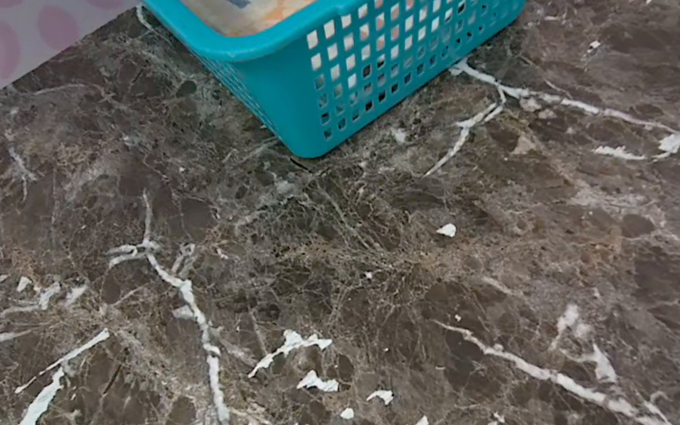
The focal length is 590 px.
pixel (468,39)-pixel (420,359) closer to camera: Pixel (420,359).
camera-to-pixel (272,378) distance: 30.2 centimeters.
pixel (250,354) observed depth: 31.6 centimeters.
farther from lens, pixel (536,184) or pixel (469,108): Pixel (469,108).
distance between pixel (250,354) and pixel (536,184): 18.6 centimeters.
pixel (595,230) depth estimate: 31.2 centimeters.
pixel (468,39) → pixel (420,359) length: 21.6 centimeters.
